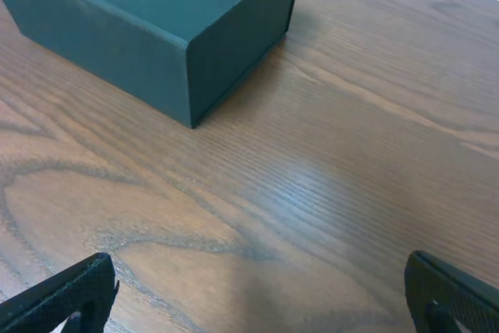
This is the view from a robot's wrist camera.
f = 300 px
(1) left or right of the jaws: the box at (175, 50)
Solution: Left, I think.
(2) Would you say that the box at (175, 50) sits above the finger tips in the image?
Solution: Yes.
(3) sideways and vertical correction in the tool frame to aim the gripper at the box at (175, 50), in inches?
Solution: Move 2.0 in to the left and 2.3 in up.
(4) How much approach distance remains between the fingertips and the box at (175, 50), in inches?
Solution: 5.2 in from the fingertips.
